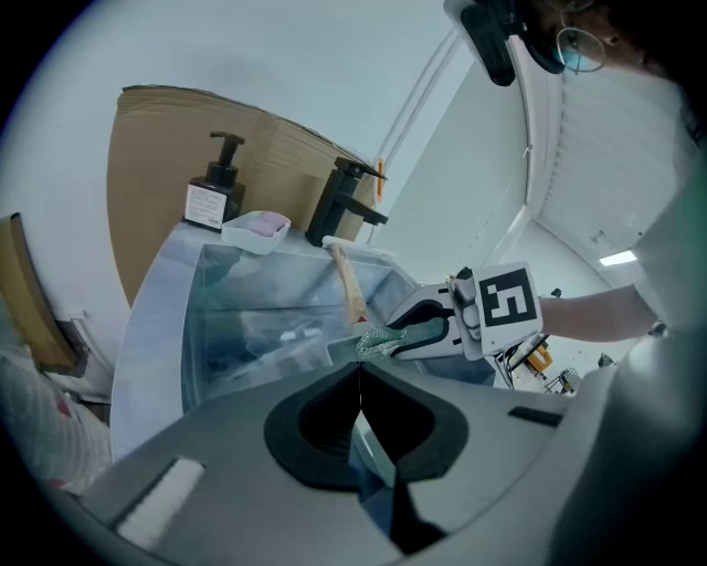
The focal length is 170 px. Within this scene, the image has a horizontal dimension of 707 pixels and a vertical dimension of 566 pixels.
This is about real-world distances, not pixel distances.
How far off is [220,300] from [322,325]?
201mm

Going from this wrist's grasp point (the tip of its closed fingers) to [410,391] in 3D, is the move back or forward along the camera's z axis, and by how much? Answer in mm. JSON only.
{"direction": "back", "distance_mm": 43}

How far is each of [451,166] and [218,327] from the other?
3.946ft

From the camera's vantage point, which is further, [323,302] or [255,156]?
[323,302]

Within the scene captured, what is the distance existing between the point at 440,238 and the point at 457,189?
39.6 cm

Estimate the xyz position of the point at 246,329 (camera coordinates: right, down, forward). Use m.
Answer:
(-0.186, 0.082, 0.252)

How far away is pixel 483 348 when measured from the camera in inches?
5.35

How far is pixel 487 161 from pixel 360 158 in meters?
1.263

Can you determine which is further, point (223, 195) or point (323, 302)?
point (323, 302)

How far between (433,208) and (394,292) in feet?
2.654

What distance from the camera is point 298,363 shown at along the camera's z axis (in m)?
0.251

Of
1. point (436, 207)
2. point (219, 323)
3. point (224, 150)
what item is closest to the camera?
point (224, 150)

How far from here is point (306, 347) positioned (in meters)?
0.283

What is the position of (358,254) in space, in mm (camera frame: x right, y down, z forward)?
(7, -64, 385)

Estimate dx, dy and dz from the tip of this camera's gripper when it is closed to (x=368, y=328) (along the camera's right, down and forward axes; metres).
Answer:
(0.013, 0.022, 0.153)

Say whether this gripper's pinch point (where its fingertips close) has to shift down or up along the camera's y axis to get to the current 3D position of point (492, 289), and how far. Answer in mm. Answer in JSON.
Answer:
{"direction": "up", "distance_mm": 46}

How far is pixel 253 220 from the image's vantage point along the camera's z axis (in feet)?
0.744

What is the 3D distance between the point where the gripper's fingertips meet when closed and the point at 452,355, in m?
0.134

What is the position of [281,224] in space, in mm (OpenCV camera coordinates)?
(-127, -98, 264)

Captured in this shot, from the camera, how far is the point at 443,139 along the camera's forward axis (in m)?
0.619

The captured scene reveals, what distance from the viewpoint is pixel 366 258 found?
398 mm

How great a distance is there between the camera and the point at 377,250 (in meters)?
0.419

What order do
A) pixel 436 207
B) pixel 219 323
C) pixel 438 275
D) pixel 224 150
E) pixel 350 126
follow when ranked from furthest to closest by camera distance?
pixel 438 275
pixel 436 207
pixel 350 126
pixel 219 323
pixel 224 150

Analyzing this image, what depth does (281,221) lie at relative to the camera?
26.9 centimetres

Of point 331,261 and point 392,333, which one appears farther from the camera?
point 331,261

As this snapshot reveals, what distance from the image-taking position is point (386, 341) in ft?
0.764

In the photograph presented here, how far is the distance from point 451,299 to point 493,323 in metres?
0.067
